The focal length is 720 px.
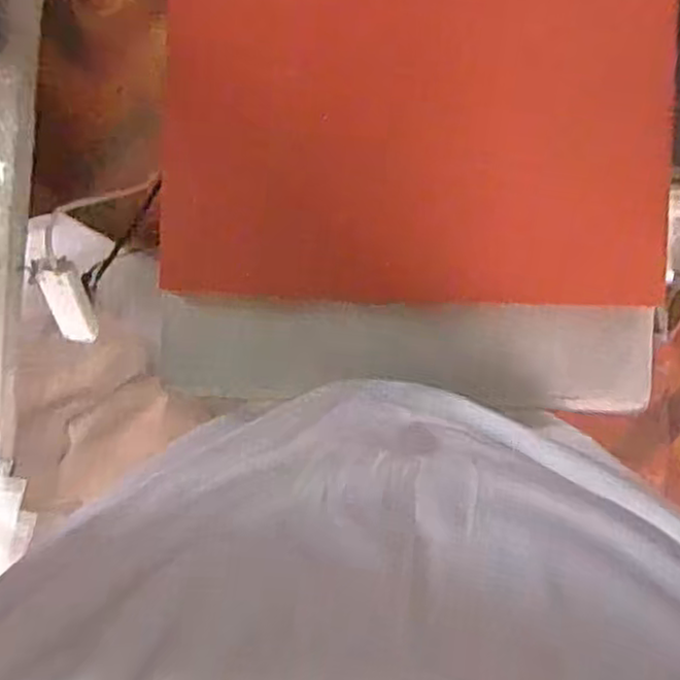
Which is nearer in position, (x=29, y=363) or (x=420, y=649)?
(x=420, y=649)

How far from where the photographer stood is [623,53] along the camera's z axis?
574mm

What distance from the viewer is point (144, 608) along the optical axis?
245 millimetres

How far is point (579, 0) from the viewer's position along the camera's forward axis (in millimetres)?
584

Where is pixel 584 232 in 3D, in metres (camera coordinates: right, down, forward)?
(0.212, -0.093, 0.622)

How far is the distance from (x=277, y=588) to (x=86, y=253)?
84.2cm

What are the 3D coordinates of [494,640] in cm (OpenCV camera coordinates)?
(5.2, 10.2, 24.4)

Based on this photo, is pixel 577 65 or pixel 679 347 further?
pixel 679 347

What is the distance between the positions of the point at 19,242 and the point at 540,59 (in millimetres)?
537

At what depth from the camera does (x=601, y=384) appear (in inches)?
23.96

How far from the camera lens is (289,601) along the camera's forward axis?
0.256 m

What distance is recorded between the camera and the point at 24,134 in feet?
2.409

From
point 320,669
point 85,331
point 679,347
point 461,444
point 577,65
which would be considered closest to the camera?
point 320,669

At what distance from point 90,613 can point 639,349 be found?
500 millimetres

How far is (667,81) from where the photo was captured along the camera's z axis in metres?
0.575

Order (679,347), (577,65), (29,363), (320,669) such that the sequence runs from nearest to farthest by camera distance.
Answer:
1. (320,669)
2. (577,65)
3. (29,363)
4. (679,347)

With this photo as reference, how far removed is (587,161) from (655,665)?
47.3 cm

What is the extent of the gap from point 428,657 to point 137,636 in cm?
9.6

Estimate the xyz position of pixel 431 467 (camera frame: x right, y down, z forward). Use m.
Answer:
(0.046, 0.064, 0.363)

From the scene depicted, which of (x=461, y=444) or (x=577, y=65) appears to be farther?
(x=577, y=65)

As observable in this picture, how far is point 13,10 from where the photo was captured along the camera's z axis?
73.7 centimetres

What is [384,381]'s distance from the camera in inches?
23.40

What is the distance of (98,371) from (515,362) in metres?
0.697
